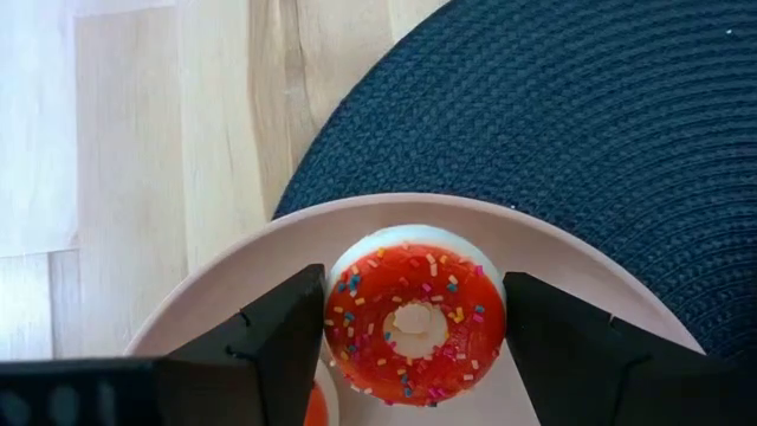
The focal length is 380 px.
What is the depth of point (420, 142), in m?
0.144
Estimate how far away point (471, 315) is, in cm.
8.0
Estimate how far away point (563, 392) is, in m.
0.075
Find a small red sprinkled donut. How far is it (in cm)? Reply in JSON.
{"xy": [414, 314], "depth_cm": 8.5}
